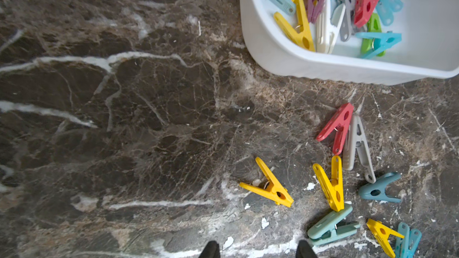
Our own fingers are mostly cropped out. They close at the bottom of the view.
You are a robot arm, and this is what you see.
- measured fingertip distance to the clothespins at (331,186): 0.13 m.
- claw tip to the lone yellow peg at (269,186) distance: 0.09 m.
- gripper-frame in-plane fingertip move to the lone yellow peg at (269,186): 0.01 m to the right / 0.03 m down.
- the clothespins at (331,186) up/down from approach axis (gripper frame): 0.04 m down.
